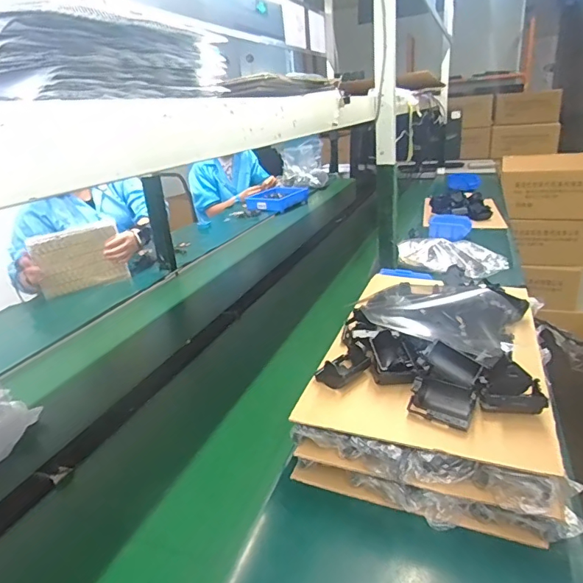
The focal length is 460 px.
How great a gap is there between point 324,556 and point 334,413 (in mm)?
153

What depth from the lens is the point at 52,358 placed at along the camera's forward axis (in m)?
1.106

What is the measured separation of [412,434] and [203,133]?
394 mm

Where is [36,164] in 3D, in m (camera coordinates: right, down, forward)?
(-0.141, -0.070, 0.254)

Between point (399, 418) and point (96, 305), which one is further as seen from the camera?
point (96, 305)

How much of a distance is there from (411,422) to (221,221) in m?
1.579

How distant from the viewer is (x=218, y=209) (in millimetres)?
2393

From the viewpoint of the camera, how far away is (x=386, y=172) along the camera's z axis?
1049mm

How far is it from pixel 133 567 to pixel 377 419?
1.038ft

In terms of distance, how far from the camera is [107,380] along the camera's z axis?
47.84 inches

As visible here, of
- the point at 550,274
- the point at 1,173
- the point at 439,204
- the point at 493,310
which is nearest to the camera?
the point at 1,173

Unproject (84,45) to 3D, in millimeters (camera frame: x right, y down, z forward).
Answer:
(-143, -170, 317)

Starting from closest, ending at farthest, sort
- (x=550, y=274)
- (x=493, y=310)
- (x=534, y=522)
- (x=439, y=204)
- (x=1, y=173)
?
(x=1, y=173)
(x=534, y=522)
(x=493, y=310)
(x=439, y=204)
(x=550, y=274)

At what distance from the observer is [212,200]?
243.3cm

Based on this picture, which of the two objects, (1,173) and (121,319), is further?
(121,319)

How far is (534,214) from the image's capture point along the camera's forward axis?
2269 millimetres

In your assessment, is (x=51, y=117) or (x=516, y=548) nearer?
(x=51, y=117)

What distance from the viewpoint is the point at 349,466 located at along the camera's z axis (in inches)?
21.57

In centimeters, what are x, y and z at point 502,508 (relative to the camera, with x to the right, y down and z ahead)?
(22.5, 23.2, 49.0)

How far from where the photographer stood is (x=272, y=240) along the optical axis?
87.42 inches

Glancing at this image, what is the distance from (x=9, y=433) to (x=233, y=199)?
179.9cm

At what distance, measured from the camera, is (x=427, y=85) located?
162.0 centimetres

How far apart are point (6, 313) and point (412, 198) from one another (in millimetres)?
1596
